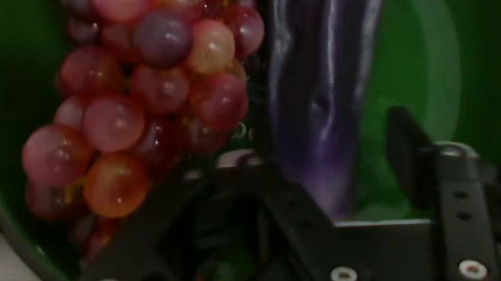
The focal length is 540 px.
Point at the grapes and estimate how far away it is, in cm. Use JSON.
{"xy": [146, 39], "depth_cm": 17.1}
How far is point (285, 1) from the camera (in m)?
0.20
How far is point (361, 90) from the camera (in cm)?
19.3
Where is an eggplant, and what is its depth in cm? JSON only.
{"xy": [329, 32], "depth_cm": 18.9}
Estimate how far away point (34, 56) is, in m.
0.22
